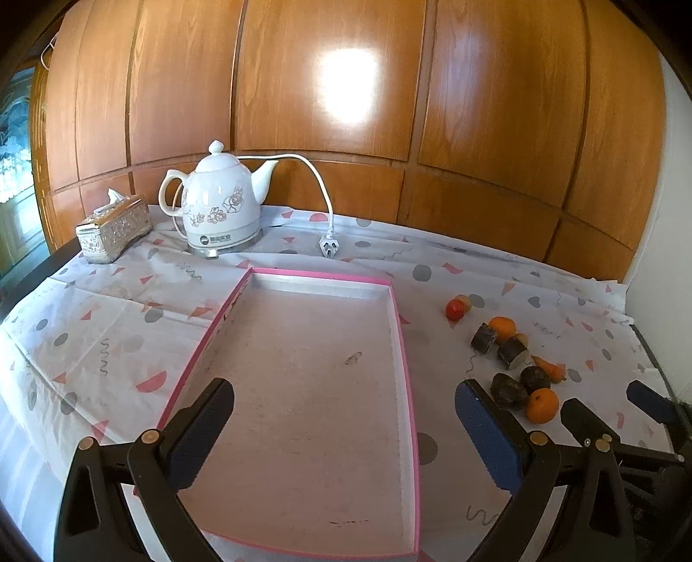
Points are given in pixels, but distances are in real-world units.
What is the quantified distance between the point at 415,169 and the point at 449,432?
18.31 inches

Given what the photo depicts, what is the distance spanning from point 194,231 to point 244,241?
0.093 meters

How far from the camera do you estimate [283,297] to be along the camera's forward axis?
332 mm

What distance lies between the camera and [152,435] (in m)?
0.060

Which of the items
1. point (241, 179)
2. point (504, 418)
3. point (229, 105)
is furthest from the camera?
point (229, 105)

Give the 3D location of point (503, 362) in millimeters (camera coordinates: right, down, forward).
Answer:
(197, 76, 279)

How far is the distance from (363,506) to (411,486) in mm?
38

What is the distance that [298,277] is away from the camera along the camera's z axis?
335mm

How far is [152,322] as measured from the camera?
272 mm

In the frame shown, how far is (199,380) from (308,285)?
0.180 m

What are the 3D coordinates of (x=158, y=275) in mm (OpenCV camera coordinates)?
(-302, -42, 357)

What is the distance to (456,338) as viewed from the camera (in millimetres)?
308

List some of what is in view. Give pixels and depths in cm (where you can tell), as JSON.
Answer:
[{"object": "silver tissue box", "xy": [115, 231]}, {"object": "shallow pink box", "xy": [405, 346]}, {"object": "white floral kettle", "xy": [221, 202], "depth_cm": 37.2}]

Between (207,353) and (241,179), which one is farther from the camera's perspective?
(241,179)

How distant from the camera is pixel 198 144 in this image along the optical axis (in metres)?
0.469

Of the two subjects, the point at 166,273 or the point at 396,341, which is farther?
the point at 166,273

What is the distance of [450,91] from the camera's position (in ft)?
1.158

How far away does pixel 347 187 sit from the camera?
504mm
